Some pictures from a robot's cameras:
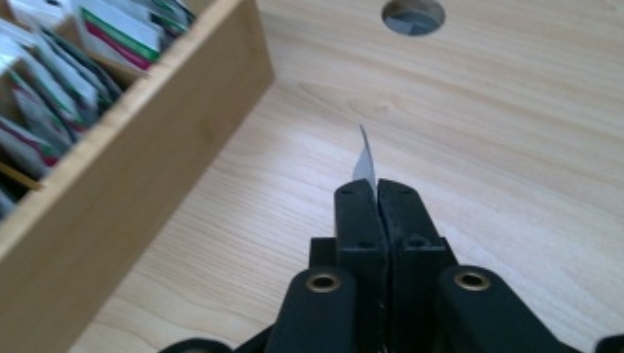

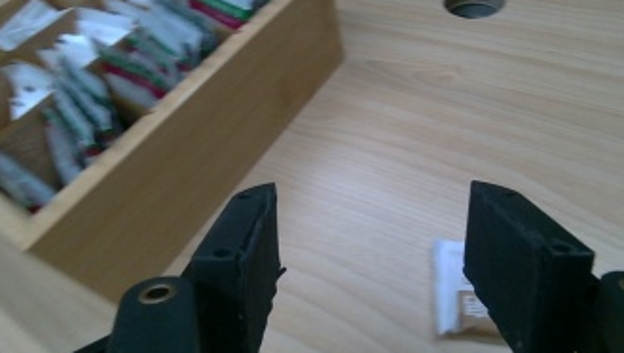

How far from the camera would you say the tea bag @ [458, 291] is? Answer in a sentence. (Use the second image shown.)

The camera's distance to the tea bag @ [458, 291] comes out to 19.5 centimetres.

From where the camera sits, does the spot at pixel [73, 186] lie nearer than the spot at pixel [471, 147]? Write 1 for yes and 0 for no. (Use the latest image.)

1

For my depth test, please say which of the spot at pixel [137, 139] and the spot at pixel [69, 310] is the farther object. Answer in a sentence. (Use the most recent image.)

Of the two, the spot at pixel [137, 139] and the spot at pixel [69, 310], the farther is the spot at pixel [69, 310].

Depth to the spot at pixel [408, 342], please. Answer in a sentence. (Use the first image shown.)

The spot at pixel [408, 342] has a depth from the camera of 7.8 centimetres.

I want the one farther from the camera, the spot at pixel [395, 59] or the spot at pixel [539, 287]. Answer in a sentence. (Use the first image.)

Of the two, the spot at pixel [395, 59] and the spot at pixel [539, 287], the farther is the spot at pixel [395, 59].

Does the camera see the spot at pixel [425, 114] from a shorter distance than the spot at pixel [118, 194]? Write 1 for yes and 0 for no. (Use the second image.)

0

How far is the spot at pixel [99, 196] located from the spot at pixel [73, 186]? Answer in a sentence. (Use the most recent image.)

The spot at pixel [73, 186] lies at a distance from the spot at pixel [99, 196] of about 1.1 centimetres.

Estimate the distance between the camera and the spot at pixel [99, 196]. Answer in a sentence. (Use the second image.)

The spot at pixel [99, 196] has a depth from the camera of 19.0 centimetres.

